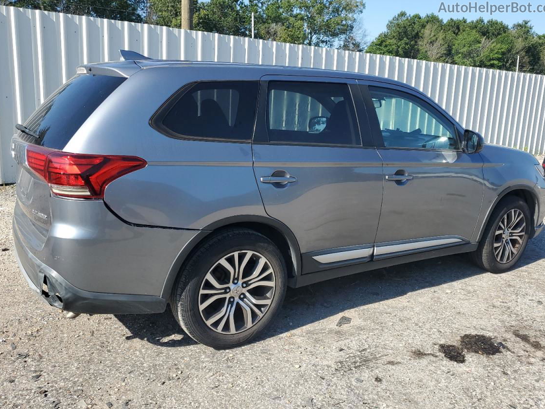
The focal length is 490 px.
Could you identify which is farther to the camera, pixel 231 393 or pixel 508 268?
pixel 508 268

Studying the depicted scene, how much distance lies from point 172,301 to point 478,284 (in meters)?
3.00

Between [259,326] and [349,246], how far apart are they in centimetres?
92

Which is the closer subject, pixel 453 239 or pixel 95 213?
pixel 95 213

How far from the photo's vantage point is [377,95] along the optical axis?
13.1 feet

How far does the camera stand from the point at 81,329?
3.56m

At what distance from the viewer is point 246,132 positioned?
3.23m

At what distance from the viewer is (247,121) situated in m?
3.25

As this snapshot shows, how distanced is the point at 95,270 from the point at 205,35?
6.90m

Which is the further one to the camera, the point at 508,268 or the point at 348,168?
the point at 508,268

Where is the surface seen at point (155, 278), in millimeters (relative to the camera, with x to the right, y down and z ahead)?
(-691, 434, 2935)

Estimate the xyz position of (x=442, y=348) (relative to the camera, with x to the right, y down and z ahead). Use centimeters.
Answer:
(119, 100, 342)

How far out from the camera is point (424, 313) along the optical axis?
13.1ft

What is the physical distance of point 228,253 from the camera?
3.12 m

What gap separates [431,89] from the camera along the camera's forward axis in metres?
12.4

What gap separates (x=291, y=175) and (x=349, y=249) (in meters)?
0.83

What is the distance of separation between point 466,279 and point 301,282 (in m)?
2.07

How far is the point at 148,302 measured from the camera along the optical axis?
9.74 feet

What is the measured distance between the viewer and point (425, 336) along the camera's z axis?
11.8 ft

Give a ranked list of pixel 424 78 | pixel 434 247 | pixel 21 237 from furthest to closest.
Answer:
pixel 424 78
pixel 434 247
pixel 21 237

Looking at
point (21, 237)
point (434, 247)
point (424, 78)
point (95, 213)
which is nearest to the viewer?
point (95, 213)

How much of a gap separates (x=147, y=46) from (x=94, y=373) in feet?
21.4

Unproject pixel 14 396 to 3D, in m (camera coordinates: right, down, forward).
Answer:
(-1.43, 1.06, 2.78)
